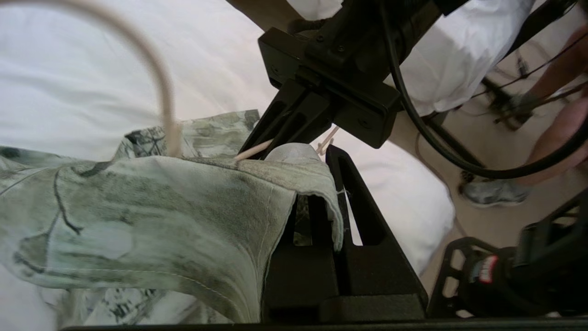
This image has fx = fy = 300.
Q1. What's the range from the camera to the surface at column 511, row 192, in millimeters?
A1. 1274 millimeters

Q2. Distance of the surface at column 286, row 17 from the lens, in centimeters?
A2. 126.0 centimeters

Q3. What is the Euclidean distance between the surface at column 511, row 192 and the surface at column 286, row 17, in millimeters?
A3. 1223 millimeters

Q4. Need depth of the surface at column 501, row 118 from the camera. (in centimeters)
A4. 165.7 centimeters

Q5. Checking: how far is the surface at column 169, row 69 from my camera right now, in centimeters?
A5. 43.0 centimeters

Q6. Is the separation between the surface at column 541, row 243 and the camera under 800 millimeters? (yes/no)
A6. yes

